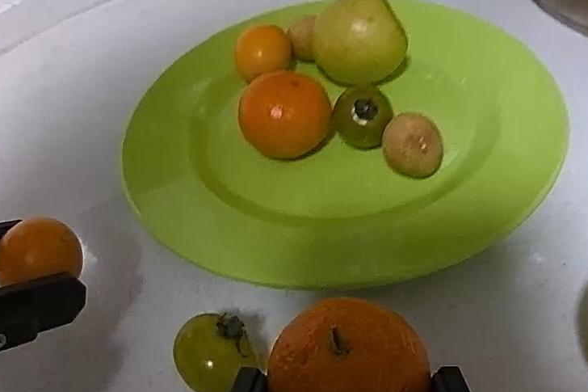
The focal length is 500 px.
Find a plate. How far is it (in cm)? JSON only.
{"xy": [195, 191], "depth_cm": 21.3}
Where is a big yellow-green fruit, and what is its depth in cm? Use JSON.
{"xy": [359, 36], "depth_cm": 23.0}
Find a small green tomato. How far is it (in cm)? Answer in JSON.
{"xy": [212, 352], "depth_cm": 15.2}
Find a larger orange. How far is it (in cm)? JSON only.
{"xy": [349, 389], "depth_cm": 10.1}
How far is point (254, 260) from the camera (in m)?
0.18
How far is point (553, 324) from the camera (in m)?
0.17
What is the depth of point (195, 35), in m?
0.33
